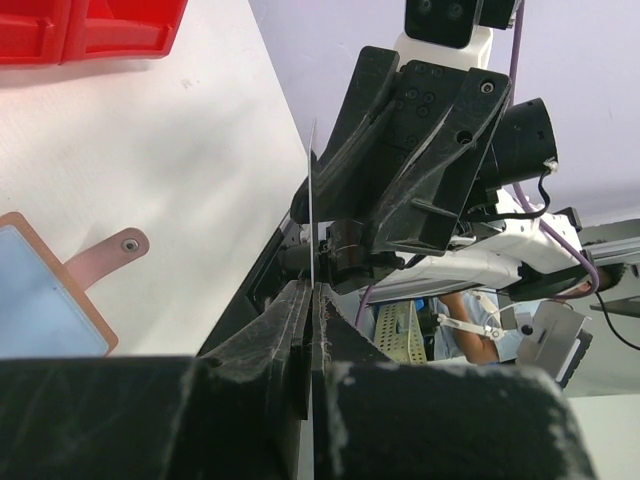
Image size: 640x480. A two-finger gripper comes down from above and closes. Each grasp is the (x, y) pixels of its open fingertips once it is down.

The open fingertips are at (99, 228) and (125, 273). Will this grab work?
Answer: Yes

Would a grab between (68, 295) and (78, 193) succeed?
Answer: No

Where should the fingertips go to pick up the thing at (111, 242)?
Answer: [[112, 204], [113, 298]]

